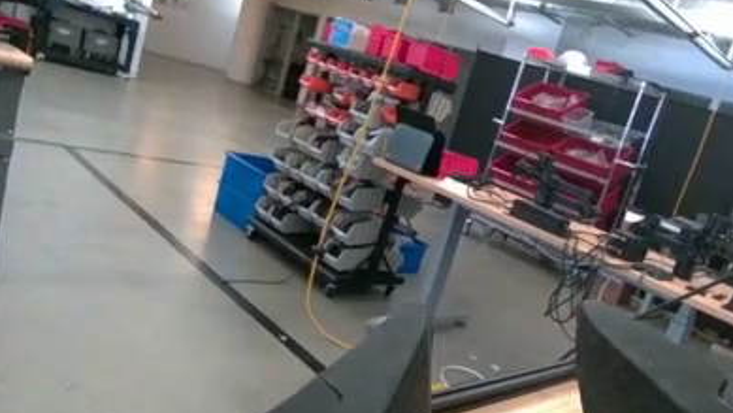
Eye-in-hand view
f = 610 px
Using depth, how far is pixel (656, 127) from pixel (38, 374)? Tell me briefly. Just about 3.62 meters.
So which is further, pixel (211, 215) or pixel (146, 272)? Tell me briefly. Pixel (211, 215) is further away.
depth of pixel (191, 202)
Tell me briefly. Its depth is about 4.12 meters.
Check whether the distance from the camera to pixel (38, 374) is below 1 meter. no
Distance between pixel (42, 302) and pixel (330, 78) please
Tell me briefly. Just about 1.82 meters.
